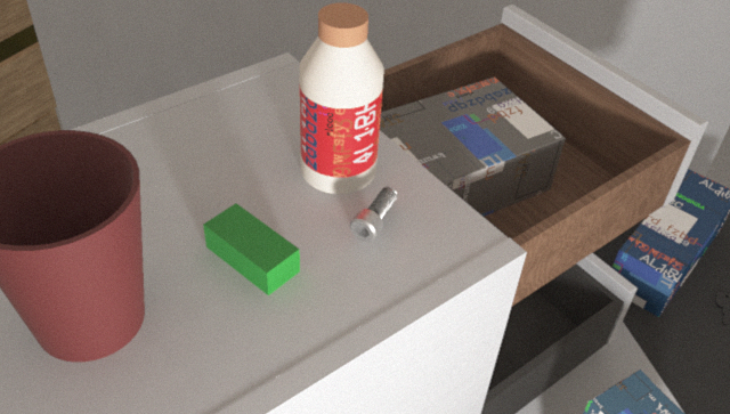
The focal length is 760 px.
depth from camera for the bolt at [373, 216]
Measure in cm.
I'd estimate 47.7 cm.
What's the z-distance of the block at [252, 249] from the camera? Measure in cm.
The camera is 44.9 cm from the block at [252, 249].
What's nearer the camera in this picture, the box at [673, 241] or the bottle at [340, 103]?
The bottle is closer.
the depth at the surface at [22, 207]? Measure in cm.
That's 40.1 cm.
